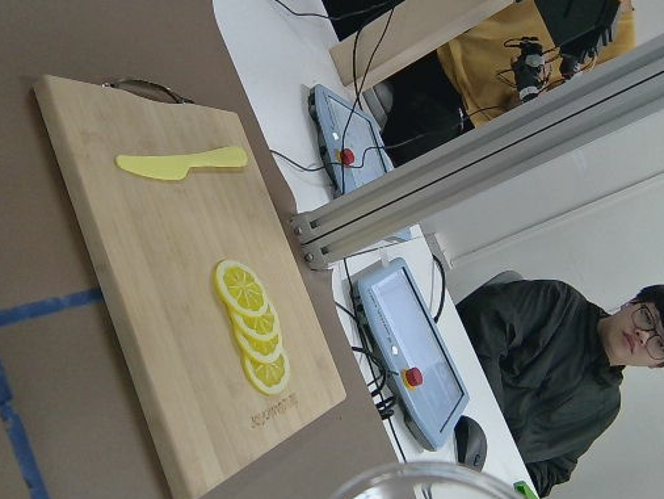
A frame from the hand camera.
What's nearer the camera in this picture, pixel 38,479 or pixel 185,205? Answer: pixel 38,479
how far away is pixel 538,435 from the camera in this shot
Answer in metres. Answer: 1.480 metres
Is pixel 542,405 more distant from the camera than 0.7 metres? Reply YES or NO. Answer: YES
